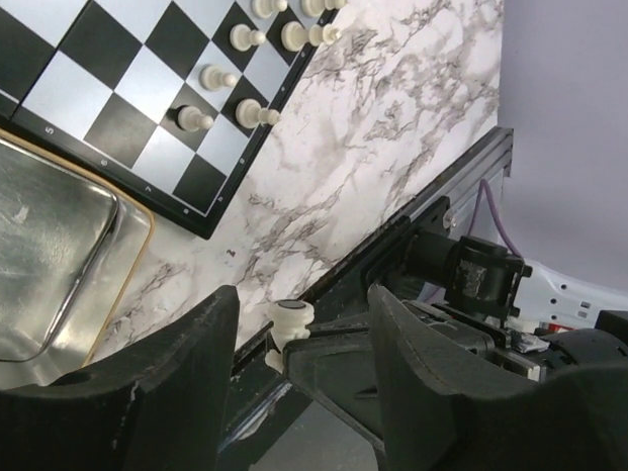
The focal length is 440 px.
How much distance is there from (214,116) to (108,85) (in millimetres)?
70

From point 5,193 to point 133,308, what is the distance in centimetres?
11.3

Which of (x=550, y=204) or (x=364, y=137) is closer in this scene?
(x=364, y=137)

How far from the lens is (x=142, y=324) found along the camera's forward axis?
1.035ft

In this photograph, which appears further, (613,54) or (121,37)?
(613,54)

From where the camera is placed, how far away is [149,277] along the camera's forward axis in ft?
1.01

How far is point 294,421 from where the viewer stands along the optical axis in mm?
492

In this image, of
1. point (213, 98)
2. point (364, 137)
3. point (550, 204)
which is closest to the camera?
point (213, 98)

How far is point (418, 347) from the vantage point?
9.0 cm

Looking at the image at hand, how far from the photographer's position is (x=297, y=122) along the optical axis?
14.64 inches

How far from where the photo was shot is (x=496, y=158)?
0.71 m

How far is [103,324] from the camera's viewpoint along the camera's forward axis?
0.924 feet

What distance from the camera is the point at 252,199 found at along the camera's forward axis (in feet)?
1.18

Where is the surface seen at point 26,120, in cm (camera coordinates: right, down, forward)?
(-14.0, -5.6, 21.5)

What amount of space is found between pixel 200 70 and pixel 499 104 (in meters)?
0.58

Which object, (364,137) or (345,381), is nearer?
(345,381)

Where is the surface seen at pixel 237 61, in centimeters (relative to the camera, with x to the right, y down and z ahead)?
(-5.1, -11.6, 29.2)

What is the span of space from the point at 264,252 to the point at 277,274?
31 millimetres

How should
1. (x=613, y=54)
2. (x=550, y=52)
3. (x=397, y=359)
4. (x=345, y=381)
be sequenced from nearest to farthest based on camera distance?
(x=397, y=359), (x=345, y=381), (x=613, y=54), (x=550, y=52)

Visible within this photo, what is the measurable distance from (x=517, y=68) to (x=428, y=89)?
0.802 feet

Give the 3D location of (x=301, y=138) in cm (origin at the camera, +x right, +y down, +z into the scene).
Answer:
(-1.0, -8.4, 38.1)

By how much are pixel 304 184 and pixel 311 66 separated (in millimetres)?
101

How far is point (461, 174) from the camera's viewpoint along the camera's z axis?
635mm
